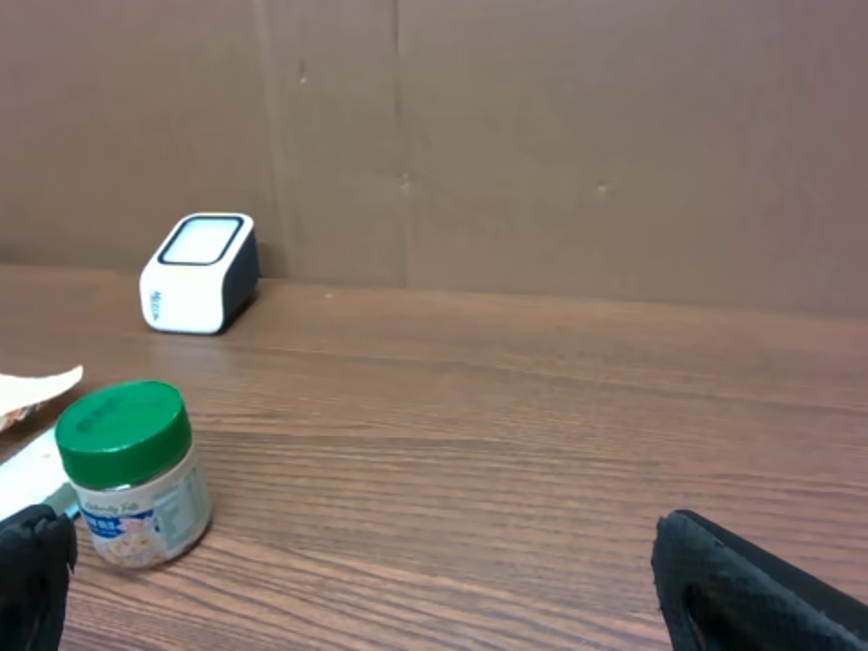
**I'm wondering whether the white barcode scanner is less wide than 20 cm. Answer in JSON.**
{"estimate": true}

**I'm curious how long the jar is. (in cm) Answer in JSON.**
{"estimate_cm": 9.9}

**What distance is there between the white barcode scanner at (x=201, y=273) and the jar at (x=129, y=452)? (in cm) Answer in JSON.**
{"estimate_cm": 29.4}

